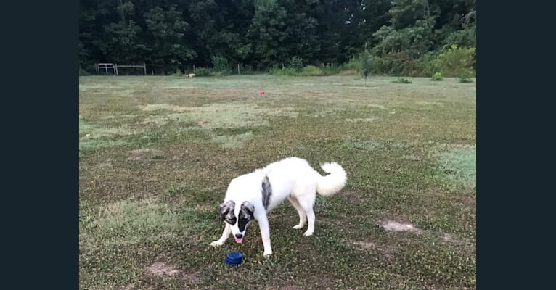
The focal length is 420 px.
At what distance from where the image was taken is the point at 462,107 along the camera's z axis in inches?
513

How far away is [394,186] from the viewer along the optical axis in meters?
5.34

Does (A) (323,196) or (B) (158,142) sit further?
(B) (158,142)

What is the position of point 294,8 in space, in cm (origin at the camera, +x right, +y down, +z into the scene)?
(187, -1563, 4812)

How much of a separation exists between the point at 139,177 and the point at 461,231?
4050 millimetres

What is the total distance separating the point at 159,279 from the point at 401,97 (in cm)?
1438

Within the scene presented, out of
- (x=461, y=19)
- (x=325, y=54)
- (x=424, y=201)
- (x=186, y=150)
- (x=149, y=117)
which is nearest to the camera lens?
(x=424, y=201)

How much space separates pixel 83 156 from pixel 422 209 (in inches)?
211

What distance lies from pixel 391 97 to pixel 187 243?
44.9 ft

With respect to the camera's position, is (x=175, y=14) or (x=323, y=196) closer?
(x=323, y=196)

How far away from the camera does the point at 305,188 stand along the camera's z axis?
149 inches

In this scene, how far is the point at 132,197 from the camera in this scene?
495cm

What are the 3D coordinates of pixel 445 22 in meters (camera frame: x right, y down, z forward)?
(17.62, -12.96, 44.38)

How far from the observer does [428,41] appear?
40.2 meters

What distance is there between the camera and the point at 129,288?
121 inches

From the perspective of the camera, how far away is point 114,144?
777 centimetres

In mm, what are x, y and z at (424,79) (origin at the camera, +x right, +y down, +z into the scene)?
(9881, -4416, 28328)

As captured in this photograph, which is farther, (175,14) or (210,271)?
(175,14)

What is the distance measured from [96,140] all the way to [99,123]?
218 centimetres

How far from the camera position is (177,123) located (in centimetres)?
1016

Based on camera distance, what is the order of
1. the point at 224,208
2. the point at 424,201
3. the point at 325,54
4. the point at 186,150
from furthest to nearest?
the point at 325,54
the point at 186,150
the point at 424,201
the point at 224,208

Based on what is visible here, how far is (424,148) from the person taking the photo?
24.5 ft

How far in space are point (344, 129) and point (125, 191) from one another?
5439mm
